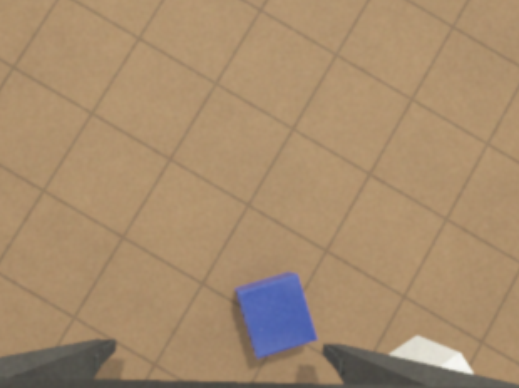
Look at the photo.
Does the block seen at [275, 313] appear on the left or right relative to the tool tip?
right
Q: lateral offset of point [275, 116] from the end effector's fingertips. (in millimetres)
right 33
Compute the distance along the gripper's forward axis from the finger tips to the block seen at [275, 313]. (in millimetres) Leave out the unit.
10
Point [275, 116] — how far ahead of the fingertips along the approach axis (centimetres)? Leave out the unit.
3.6
